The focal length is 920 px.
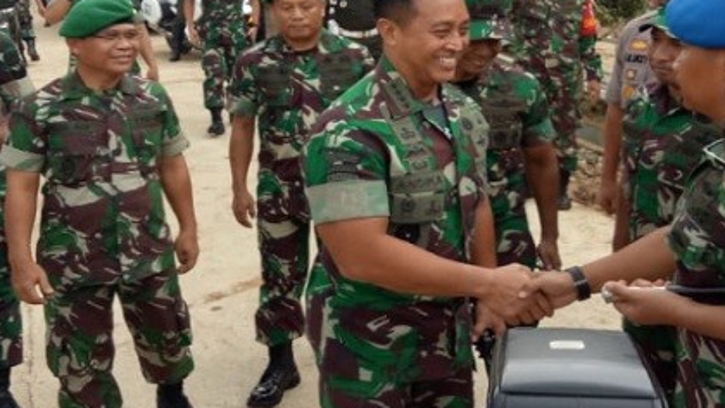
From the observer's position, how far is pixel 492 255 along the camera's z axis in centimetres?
257

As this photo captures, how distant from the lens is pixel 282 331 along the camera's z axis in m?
3.87

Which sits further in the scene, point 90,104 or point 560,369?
point 90,104

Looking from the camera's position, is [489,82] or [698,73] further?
[489,82]

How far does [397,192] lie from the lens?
2191mm

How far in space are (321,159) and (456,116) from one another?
1.41 ft

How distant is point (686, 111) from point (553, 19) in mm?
3813

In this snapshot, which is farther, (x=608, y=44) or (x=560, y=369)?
(x=608, y=44)

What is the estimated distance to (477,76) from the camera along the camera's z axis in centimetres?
335

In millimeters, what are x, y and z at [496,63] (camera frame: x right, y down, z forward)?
(507, -532, 3438)

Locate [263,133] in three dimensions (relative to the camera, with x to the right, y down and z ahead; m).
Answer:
(-0.41, -0.29, 3.84)

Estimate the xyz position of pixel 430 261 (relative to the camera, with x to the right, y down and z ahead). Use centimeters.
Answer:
(16, 13, 212)

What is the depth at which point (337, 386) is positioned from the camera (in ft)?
7.66

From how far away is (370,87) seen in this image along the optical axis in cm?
225

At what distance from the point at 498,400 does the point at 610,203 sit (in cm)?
220

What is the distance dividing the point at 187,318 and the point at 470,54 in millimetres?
1406

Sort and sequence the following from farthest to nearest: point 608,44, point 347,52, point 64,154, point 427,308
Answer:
point 608,44 > point 347,52 > point 64,154 > point 427,308

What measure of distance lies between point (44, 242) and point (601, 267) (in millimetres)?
1822

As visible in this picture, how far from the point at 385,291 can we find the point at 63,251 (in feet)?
4.31

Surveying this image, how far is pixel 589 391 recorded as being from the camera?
193 centimetres

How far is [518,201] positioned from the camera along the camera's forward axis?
3528 millimetres

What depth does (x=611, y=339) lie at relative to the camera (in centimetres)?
217

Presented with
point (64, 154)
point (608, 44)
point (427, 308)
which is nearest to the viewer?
point (427, 308)
